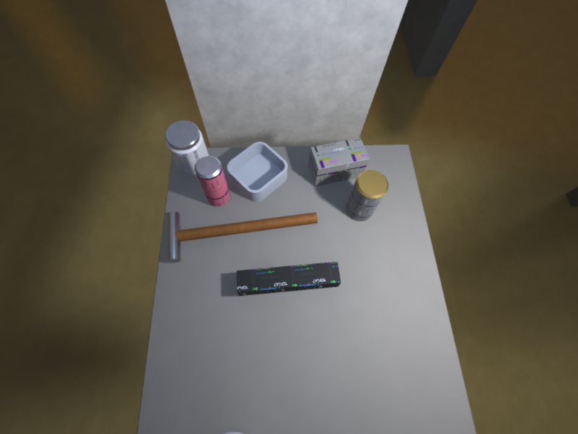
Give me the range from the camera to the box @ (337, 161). The box @ (337, 161) sits about 727 mm away.
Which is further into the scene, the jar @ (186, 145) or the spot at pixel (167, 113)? The spot at pixel (167, 113) is the farther one.
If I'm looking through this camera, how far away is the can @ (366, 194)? It's about 646 mm away.
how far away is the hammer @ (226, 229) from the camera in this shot Around 710 mm.
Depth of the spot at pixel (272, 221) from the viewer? 720 mm or so.
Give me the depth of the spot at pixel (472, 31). Close to 1980 mm.
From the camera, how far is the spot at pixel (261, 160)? Somewhere near 811 mm.
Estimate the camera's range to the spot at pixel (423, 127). About 1663 mm from the camera.
